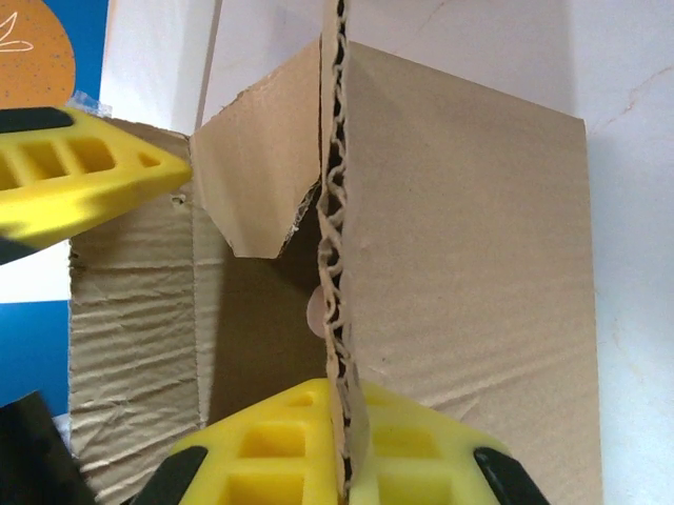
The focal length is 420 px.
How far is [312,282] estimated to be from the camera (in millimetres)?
246

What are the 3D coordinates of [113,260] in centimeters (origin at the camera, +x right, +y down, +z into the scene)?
(-10.2, 0.4, 19.0)

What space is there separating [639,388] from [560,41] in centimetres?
19.6

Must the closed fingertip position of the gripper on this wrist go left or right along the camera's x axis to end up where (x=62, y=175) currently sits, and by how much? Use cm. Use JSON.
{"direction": "left", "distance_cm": 8.1}

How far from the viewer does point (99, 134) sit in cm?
12.3

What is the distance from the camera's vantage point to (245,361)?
0.228 m

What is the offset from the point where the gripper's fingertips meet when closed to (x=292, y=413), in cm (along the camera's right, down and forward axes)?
(-0.9, -0.4, -1.9)

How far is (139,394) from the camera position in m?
0.196

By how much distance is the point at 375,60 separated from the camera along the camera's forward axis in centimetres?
12.1

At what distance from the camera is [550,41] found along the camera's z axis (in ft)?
0.798

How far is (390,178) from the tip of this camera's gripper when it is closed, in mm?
63

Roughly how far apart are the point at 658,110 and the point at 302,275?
0.202 m

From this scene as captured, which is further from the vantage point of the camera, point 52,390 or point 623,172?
point 52,390

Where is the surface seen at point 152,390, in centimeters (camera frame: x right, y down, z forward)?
(-8.9, 6.7, 20.0)

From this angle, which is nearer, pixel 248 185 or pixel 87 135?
pixel 87 135

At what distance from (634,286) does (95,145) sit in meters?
0.247

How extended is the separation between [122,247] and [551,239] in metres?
0.190

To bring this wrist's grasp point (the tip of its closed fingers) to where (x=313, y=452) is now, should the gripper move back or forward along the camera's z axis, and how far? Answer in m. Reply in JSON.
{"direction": "back", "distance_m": 0.031}

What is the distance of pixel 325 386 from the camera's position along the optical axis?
0.086 m

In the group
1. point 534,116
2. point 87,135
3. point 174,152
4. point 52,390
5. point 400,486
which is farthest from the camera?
point 52,390

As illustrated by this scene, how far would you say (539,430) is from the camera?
0.158 metres

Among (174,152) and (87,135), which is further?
(174,152)

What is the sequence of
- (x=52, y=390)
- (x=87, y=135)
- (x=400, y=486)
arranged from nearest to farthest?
(x=400, y=486) → (x=87, y=135) → (x=52, y=390)

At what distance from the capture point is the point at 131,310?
7.73 inches

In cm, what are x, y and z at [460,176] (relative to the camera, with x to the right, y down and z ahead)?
(4.2, -2.6, 13.9)

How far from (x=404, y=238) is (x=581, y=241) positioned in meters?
0.108

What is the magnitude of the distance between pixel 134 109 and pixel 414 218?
2.081ft
